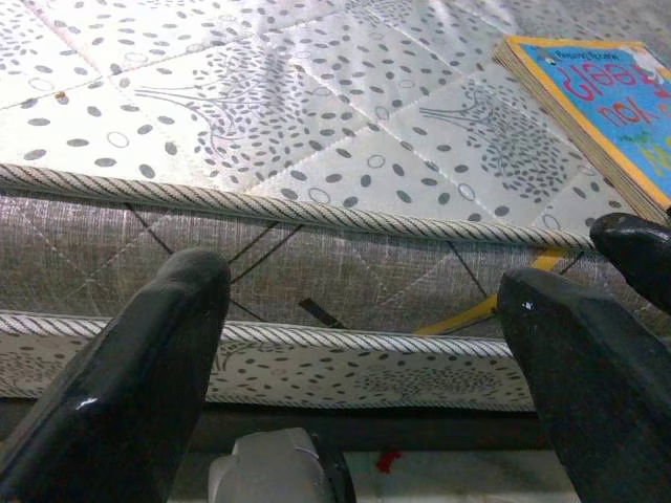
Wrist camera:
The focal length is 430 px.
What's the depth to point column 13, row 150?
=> Looks like 18.7cm.
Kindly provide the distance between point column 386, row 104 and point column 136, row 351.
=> That's roughly 23.4cm.
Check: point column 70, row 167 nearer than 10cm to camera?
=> no
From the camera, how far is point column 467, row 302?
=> The camera is 22.5cm from point column 467, row 302.
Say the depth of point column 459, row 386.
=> 32.3cm or so.
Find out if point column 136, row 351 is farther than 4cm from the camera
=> yes
